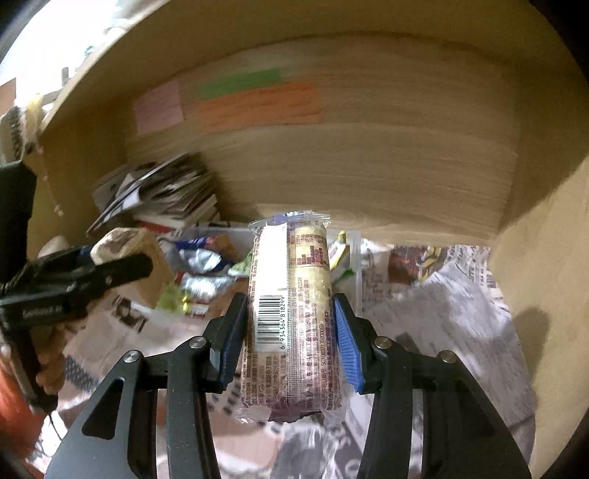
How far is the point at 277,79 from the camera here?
25.4 centimetres

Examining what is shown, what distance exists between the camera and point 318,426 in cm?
16.1

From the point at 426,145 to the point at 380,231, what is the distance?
0.518 ft

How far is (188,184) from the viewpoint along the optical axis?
335 millimetres

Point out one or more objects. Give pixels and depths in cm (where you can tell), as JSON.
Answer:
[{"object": "bin", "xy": [355, 254], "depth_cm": 25.0}, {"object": "wooden side wall", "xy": [545, 294]}, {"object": "long wrapped snack roll", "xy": [291, 317], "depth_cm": 10.2}]

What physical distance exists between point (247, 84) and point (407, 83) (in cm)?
22.1

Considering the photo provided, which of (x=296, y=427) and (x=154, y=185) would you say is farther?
(x=154, y=185)

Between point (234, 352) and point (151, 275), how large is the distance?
10.8 cm

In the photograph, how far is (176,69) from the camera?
264mm

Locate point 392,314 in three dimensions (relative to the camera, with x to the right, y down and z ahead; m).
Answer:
(0.131, 0.087, 0.256)

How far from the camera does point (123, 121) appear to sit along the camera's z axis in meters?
0.36

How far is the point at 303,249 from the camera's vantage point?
0.12m

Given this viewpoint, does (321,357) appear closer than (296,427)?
Yes

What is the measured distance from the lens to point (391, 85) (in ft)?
0.70

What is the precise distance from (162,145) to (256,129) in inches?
8.57

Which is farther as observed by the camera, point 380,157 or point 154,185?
point 154,185

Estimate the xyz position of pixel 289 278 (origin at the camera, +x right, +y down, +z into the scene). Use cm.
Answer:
(0.0, 1.7, 11.4)

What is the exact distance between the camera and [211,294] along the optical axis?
260 mm
